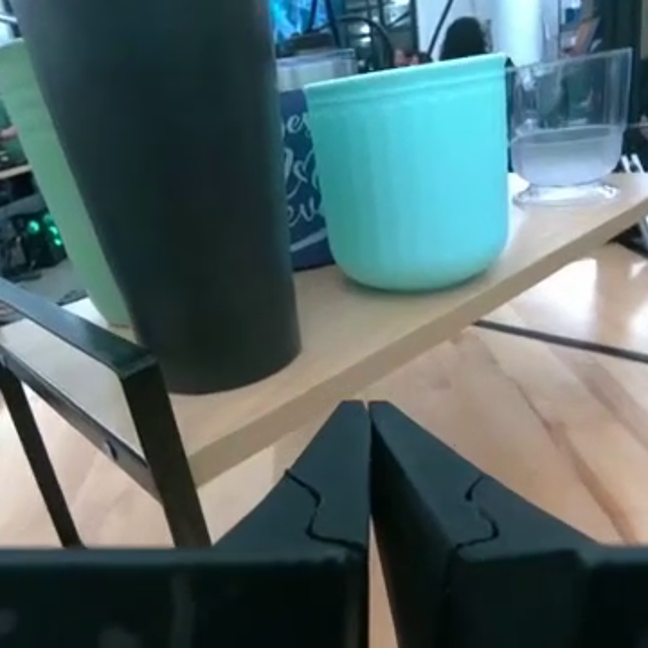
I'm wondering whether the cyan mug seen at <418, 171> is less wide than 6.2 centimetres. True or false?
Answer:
False.
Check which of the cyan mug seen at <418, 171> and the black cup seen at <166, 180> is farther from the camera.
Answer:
The cyan mug.
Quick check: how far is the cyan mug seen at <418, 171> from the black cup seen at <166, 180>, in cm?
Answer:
10.4 centimetres.
